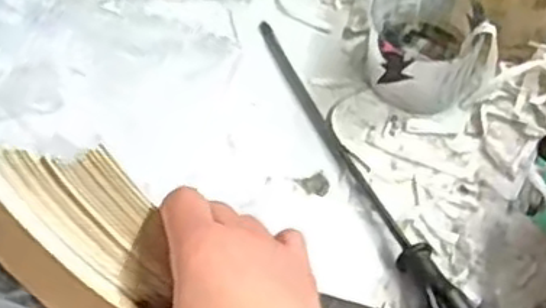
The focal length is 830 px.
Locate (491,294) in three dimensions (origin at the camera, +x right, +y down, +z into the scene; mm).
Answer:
(116, 75, 433)

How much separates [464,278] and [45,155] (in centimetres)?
22.5

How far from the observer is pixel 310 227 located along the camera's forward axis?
46.5cm

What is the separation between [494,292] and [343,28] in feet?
0.678

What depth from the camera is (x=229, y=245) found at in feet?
1.160

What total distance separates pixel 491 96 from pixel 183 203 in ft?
0.752

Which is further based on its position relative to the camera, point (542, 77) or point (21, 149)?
point (542, 77)

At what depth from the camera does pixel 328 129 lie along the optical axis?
50.0 cm

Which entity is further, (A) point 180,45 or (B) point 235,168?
(B) point 235,168

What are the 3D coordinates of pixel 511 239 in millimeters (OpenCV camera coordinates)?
(133, 48, 455)

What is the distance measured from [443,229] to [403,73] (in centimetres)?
9.4

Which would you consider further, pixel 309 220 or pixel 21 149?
pixel 309 220

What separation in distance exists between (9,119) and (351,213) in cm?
18.7

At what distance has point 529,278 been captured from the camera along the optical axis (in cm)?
43.8

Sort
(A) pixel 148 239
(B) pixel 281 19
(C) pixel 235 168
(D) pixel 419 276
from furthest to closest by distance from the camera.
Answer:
1. (B) pixel 281 19
2. (C) pixel 235 168
3. (D) pixel 419 276
4. (A) pixel 148 239

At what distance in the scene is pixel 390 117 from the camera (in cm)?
50.4

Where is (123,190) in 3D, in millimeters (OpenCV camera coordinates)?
(-71, 17, 402)

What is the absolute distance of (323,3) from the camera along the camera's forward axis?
56.1 cm

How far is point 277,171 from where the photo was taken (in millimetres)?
482

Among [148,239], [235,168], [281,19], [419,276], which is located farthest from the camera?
[281,19]

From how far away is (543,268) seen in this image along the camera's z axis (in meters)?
0.441

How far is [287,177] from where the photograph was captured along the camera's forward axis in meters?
0.481
